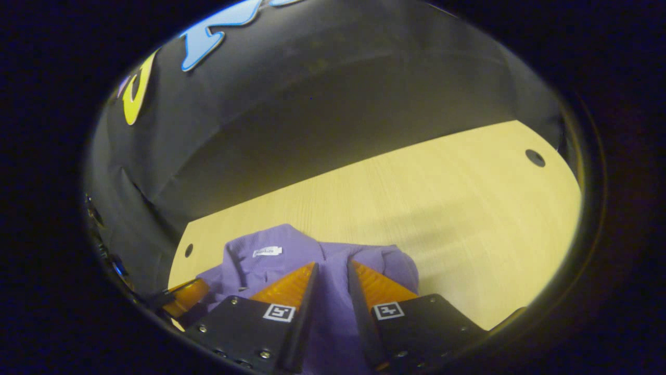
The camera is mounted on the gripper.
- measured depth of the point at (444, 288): 110mm
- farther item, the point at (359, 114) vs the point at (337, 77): the point at (359, 114)
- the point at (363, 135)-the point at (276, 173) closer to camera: the point at (363, 135)
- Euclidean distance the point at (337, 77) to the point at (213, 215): 508mm
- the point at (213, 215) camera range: 409mm
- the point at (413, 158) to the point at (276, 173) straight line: 263mm
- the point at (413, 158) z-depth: 262mm
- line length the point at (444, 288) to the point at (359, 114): 285mm
